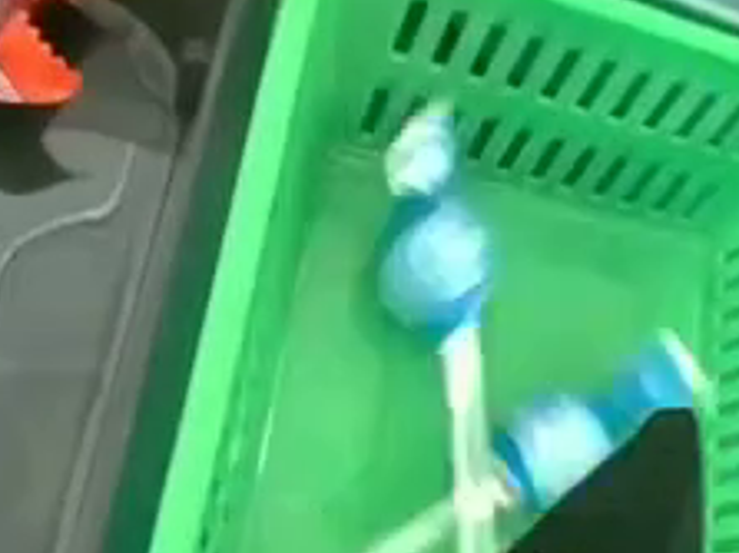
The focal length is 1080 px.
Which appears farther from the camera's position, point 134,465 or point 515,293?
point 515,293

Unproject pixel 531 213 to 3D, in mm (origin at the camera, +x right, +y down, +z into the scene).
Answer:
(34, -13, 227)

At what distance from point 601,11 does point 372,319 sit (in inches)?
2.91

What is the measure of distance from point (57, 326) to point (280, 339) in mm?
36

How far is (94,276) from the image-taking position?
206 mm

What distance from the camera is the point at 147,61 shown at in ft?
0.714

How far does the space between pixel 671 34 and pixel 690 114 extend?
23 mm

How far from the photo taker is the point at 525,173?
22.3 cm

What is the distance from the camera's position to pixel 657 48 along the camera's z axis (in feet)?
0.598

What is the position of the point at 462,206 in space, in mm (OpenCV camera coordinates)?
(19, -14, 212)

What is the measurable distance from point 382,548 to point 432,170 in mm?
71

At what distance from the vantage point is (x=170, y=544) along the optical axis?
138mm

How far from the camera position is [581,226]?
0.749 ft

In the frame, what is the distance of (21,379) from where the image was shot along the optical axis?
19.9 centimetres

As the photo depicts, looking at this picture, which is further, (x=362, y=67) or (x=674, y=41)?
(x=362, y=67)

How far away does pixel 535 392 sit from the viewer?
0.706 ft
